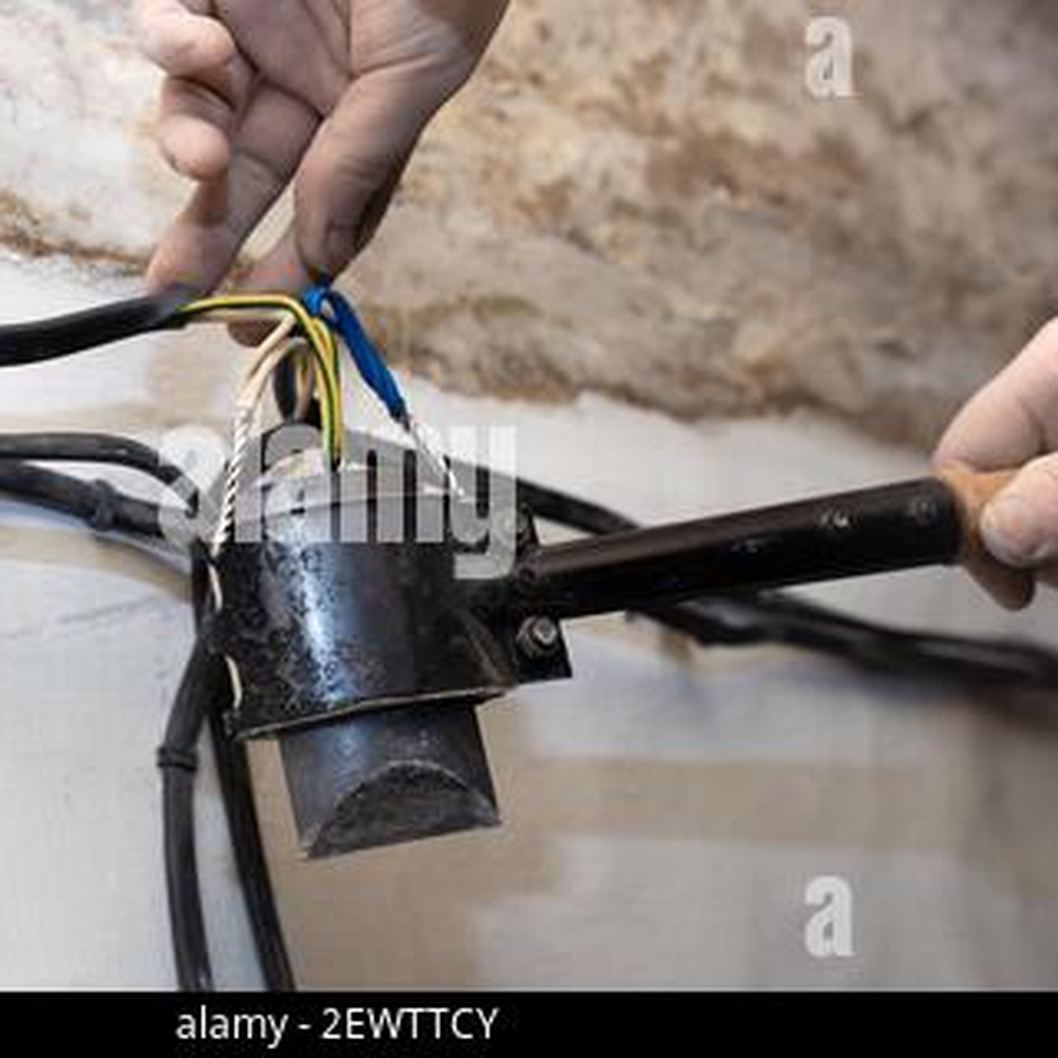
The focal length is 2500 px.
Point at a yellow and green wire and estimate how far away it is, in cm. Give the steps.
Location: (315, 345)
Edge pixels: (243, 295), (342, 454)
Apparent size = √((342 − 243)² + (454 − 295)²) = 187 px
Real size ≈ 7.2 cm
Depth = focal length × real size ÷ apparent size = 2500 × 7.2 ÷ 187 = 96.3 cm
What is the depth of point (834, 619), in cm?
128.9
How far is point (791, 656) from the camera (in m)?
1.293
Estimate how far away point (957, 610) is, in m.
1.374
